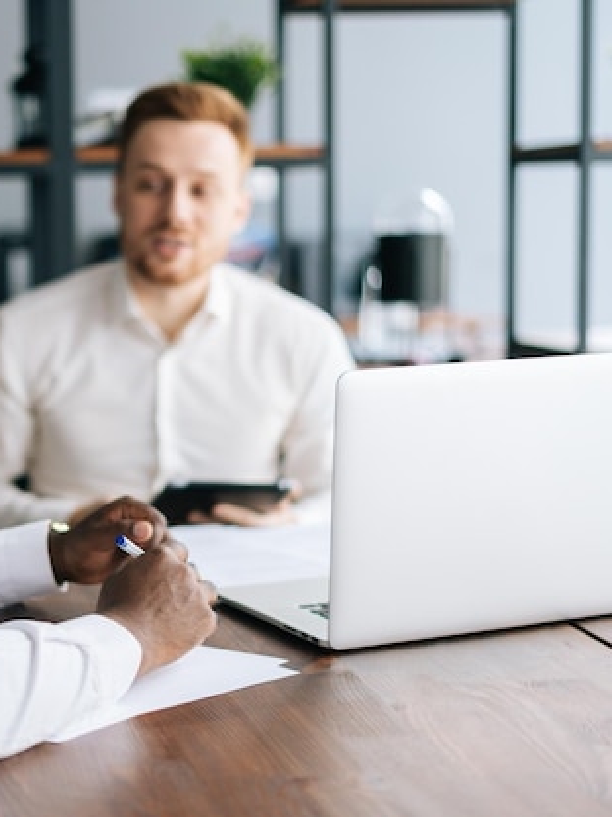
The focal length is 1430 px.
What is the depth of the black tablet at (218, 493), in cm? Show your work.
Endpoints: (154, 506), (290, 489)
Actual size ≈ 18.6 cm
Size in the image = √((290 − 154)² + (506 − 489)²) = 137 px
Depth = focal length × actual size / size in the image = 1430 × 18.6 / 137 = 194.1 cm
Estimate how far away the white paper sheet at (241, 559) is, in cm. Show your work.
Endpoints: (174, 537), (330, 534)
Actual size ≈ 18.9 cm
Size in the image = √((330 − 174)² + (537 − 534)²) = 156 px
Depth = focal length × actual size / size in the image = 1430 × 18.9 / 156 = 173.2 cm
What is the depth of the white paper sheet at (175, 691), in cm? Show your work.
Endpoints: (55, 738), (292, 669)
Actual size ≈ 22.1 cm
Size in the image = √((292 − 55)² + (738 − 669)²) = 247 px
Depth = focal length × actual size / size in the image = 1430 × 22.1 / 247 = 127.9 cm
